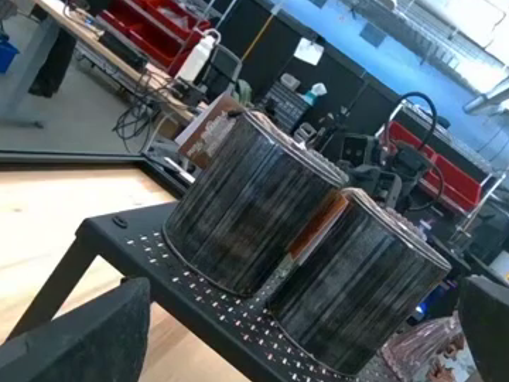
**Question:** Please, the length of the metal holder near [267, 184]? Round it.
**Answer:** Around 0.09 m, longest side.

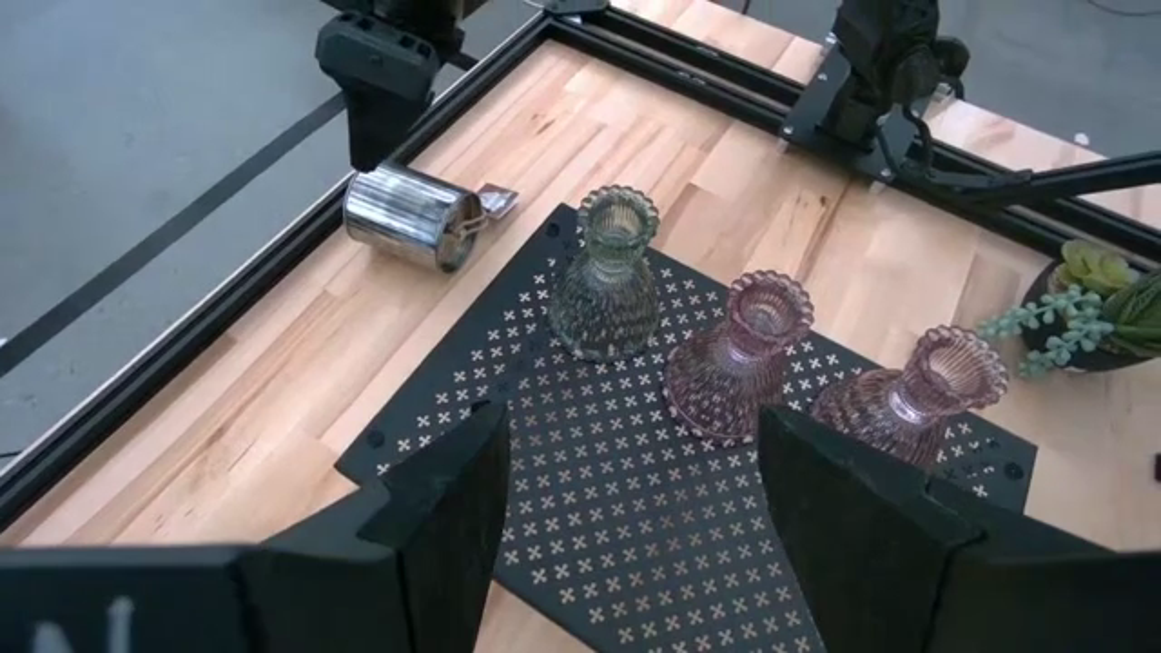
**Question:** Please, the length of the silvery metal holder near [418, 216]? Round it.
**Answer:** Around 0.11 m, longest side.

